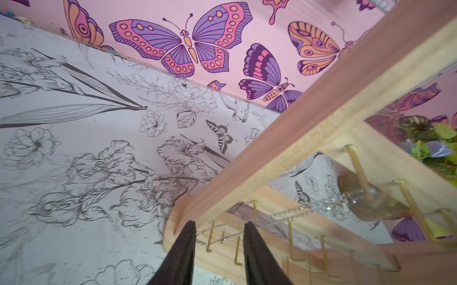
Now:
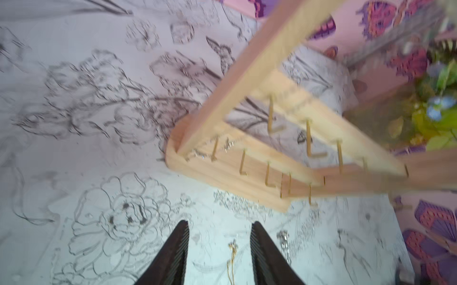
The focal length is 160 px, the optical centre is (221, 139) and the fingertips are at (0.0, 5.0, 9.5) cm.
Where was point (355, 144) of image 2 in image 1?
[337, 239]
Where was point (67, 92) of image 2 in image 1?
[83, 180]
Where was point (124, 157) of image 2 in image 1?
[123, 242]
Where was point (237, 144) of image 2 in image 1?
[232, 232]
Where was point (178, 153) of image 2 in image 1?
[175, 235]
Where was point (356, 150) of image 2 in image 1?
[340, 243]
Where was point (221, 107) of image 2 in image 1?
[215, 207]
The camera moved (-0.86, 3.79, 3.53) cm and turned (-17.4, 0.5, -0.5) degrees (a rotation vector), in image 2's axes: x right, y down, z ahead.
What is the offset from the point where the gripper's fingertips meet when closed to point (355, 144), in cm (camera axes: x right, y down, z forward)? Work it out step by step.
In image 1: (337, 239)
Lens distortion: small, but non-square pixels can throw off triangulation
Depth by eye ~ 14.3 cm
Right of the camera = (x - centre x) * depth / focal length = (355 - 221) * 14.3 / 160 = 12.0 cm
Down from the camera = (y - centre y) * depth / focal length = (144 - 139) * 14.3 / 160 = 0.4 cm
From the fingertips = (right, down, depth) - fingertips = (12.0, 0.4, 14.3) - (0.0, 5.0, 9.5) = (12.0, -4.6, 4.8) cm
Is that point where the fingertips would close? no
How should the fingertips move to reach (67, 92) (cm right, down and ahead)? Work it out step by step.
In image 1: (83, 180)
Lens distortion: small, but non-square pixels can throw off triangulation
Depth by eye ~ 20.7 cm
Right of the camera ~ -19.8 cm
Down from the camera ~ -5.7 cm
From the fingertips = (right, down, depth) - fingertips = (-19.8, -5.7, 20.7) - (0.0, 5.0, 9.5) = (-19.8, -10.7, 11.2) cm
Is that point where the fingertips would close? no
